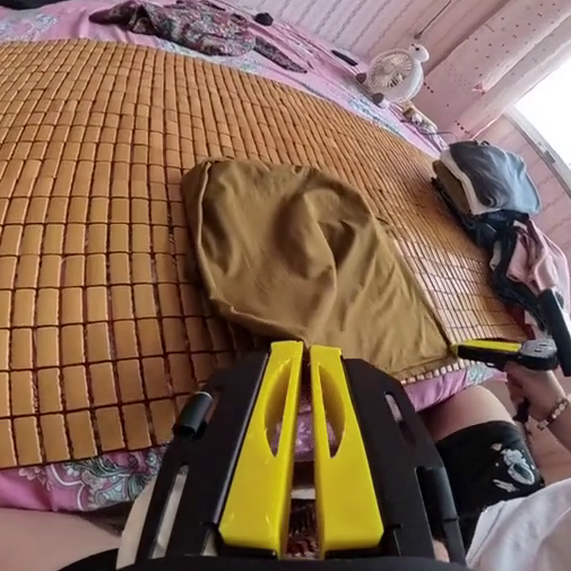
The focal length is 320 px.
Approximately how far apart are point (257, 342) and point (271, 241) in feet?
0.462

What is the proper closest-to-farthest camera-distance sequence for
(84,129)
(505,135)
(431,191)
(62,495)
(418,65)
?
(62,495) → (84,129) → (431,191) → (418,65) → (505,135)

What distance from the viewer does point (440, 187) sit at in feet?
2.936

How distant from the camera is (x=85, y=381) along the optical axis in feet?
0.737

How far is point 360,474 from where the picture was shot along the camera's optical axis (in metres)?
0.065

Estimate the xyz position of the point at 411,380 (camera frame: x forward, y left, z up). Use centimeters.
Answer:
(39.9, -17.2, -12.6)

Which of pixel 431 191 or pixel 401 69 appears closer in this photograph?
pixel 431 191

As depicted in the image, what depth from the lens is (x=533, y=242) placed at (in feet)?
2.396

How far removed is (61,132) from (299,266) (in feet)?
1.229

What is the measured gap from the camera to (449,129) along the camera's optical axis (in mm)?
1694

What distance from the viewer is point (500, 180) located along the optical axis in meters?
0.702

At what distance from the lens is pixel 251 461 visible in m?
0.070

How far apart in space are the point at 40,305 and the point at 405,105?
153.0 cm

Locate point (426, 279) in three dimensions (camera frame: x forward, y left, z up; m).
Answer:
(0.570, -0.266, 0.017)

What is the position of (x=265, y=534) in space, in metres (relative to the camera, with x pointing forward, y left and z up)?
(0.053, 0.005, -0.051)

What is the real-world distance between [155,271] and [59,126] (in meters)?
0.285

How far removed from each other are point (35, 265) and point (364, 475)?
326 millimetres

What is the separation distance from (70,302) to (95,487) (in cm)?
16.2

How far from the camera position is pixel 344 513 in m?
0.056

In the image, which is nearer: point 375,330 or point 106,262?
point 106,262

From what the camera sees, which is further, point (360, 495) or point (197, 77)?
point (197, 77)

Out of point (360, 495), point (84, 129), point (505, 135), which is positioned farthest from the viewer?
point (505, 135)

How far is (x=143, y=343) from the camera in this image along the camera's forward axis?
266 millimetres
